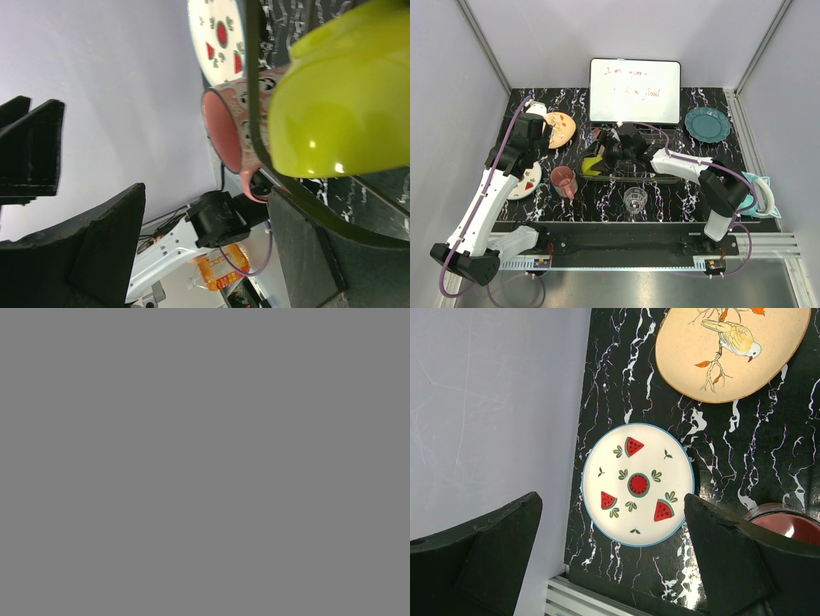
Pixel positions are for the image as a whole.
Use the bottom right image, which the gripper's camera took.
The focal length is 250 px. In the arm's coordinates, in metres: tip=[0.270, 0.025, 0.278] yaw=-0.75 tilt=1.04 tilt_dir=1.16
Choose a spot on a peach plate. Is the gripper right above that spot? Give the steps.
Peach plate: pixel (730, 346)
Where the gripper would land: (698, 490)
Gap right in the image ≈ 0.051 m
Gap up in the image ≈ 0.213 m
Image right, in the arm's axes = (cos(yaw), sin(yaw)) = (cos(-0.75), sin(-0.75)) = (0.732, -0.682)
Image up, in the arm's axes = (-sin(yaw), cos(yaw)) = (0.682, 0.732)
Move = gap right * image right + gap up * image up = 0.051 * (0.732, -0.682) + 0.213 * (0.682, 0.732) = (0.183, 0.121) m
New position = tip + move = (0.270, 0.025) + (0.183, 0.121) = (0.453, 0.146) m
Length of the move = sqrt(0.183^2 + 0.121^2) = 0.219 m
Lined up (within 0.02 m)? 0.219 >= 0.02, so no
